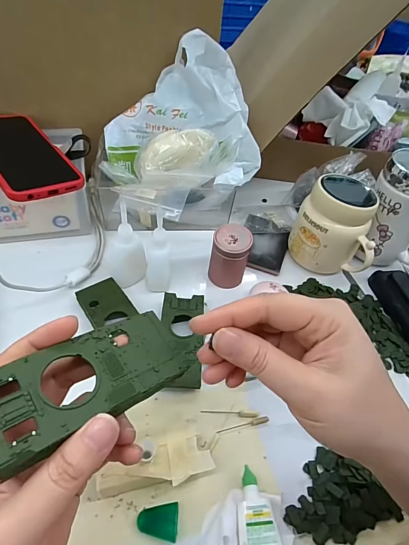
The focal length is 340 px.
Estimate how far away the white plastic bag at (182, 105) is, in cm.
43.7
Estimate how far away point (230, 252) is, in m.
0.389
